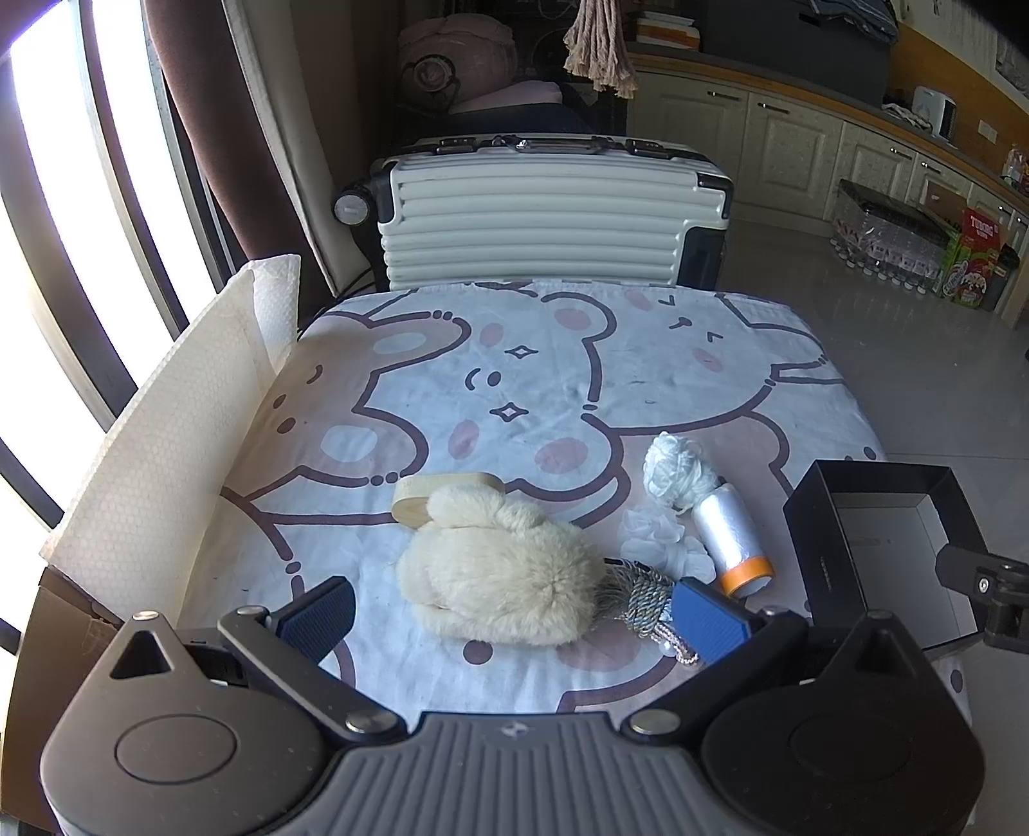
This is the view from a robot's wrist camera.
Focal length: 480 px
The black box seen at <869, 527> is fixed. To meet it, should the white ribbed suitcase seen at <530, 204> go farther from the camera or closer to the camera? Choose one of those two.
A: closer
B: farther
A
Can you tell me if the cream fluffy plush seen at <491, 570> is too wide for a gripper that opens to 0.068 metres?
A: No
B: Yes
B
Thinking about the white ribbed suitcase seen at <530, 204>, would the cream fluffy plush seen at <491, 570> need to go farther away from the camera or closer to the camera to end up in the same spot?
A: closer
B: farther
B
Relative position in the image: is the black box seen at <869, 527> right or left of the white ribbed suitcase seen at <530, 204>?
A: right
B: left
A
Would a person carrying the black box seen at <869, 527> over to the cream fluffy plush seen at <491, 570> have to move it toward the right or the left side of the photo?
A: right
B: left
B
